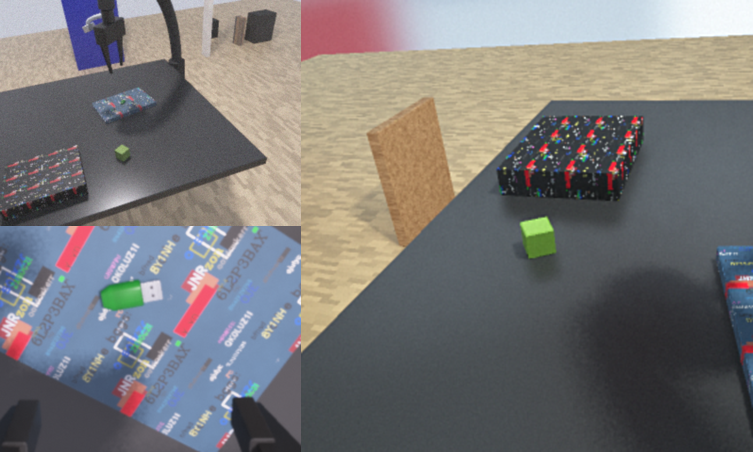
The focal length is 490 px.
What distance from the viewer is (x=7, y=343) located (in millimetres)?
311

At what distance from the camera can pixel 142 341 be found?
0.32m

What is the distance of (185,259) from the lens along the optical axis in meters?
0.30

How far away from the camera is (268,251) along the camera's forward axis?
304 mm

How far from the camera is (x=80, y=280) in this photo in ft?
0.98

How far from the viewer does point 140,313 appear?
312 mm

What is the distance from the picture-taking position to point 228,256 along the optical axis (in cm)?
30.3
